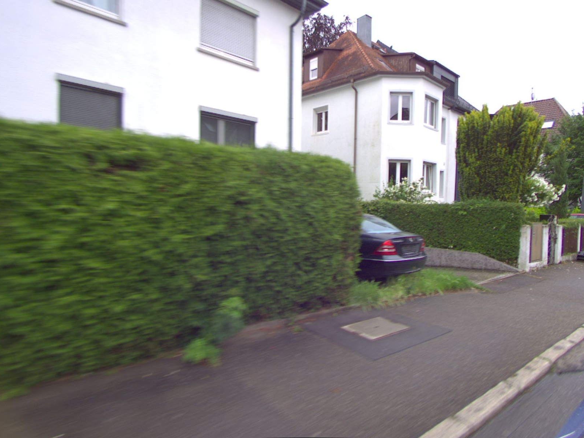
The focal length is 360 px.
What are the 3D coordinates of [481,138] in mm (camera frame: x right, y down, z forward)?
(5567, -2285, 10360)

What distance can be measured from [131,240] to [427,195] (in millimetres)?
15248

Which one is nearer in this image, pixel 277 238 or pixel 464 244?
pixel 277 238

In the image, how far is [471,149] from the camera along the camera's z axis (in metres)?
10.7

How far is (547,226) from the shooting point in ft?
34.0

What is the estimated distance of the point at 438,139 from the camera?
1762 cm

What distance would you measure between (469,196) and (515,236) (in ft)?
6.68

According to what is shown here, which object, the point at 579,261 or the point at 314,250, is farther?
the point at 579,261

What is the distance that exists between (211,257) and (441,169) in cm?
2024

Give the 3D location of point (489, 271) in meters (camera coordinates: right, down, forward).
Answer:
(5.38, 1.36, 9.64)

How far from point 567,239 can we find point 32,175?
1422 cm

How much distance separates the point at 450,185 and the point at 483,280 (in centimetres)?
1472

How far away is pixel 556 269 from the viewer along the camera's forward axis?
993 cm

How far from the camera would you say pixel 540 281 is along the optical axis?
8335mm

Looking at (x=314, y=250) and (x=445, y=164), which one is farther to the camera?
(x=445, y=164)

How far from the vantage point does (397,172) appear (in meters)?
16.8

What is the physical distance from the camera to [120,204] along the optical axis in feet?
9.74

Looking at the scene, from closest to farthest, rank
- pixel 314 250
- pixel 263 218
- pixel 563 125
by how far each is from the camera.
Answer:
pixel 263 218 < pixel 314 250 < pixel 563 125

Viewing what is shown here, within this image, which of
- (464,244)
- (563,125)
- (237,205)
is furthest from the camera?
(563,125)

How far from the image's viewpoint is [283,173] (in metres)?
4.13

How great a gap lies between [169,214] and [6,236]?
109cm

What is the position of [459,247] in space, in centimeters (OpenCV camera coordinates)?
(520, 85, 1100)

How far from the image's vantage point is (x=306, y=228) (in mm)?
4387
